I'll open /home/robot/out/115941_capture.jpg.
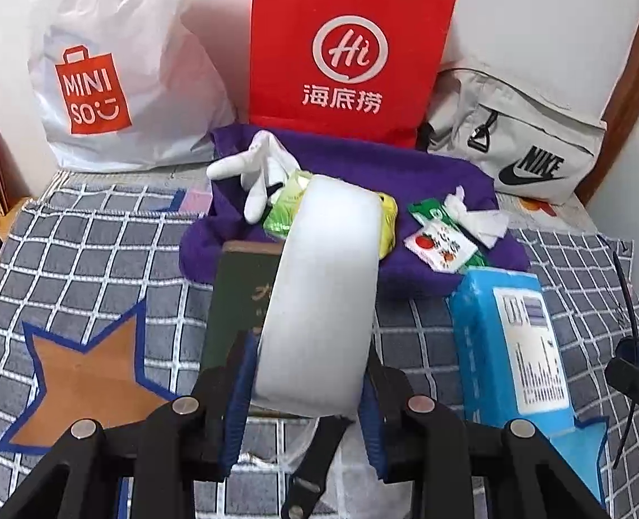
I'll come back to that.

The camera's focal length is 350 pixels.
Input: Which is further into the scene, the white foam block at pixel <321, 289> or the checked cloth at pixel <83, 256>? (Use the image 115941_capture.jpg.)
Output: The checked cloth
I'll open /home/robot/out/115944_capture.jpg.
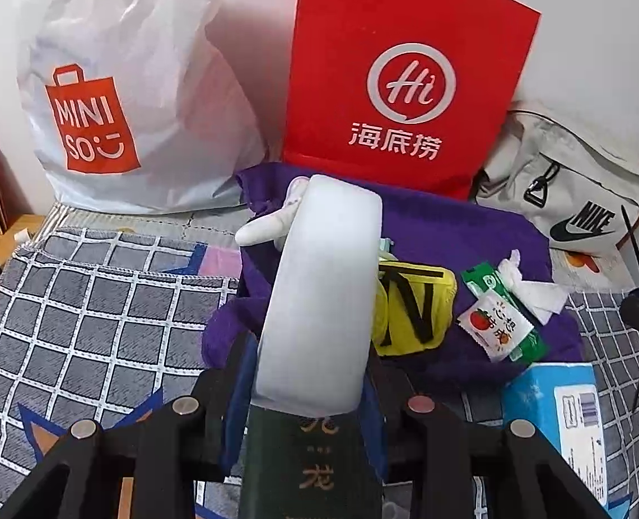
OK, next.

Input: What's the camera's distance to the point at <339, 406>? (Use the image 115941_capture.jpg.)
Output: 9.7 cm
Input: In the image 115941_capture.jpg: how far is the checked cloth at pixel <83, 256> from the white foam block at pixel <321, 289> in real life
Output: 30.7 cm
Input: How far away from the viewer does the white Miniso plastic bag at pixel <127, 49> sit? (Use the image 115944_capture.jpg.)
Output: 17.6 cm
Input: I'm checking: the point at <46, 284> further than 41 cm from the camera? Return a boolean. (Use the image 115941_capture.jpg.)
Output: False
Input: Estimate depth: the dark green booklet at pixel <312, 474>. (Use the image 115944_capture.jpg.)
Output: 16.1 cm
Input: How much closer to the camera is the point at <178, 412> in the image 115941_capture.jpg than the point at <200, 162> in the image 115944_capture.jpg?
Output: 20.9 cm
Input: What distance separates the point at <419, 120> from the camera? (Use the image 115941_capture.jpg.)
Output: 41.8 cm
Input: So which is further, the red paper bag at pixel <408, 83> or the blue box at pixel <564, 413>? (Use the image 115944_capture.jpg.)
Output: The red paper bag
